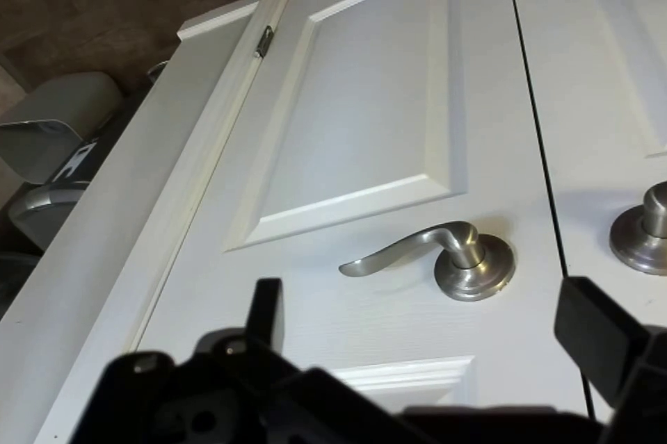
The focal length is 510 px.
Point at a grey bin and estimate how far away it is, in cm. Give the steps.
Position in the image: (36, 134)
Opposite edges: (6, 163), (97, 71)
Size in pixels = sqrt((97 - 6)^2 + (163 - 71)^2) = 129 px
Actual size ≈ 34.6 cm
Distance from the camera = focal length * actual size / size in pixels = 510 * 34.6 / 129 = 136.8 cm
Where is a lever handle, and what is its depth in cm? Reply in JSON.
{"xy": [663, 235], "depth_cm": 35.5}
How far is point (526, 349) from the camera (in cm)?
36.4
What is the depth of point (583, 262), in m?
0.388
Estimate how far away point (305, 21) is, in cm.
100.0
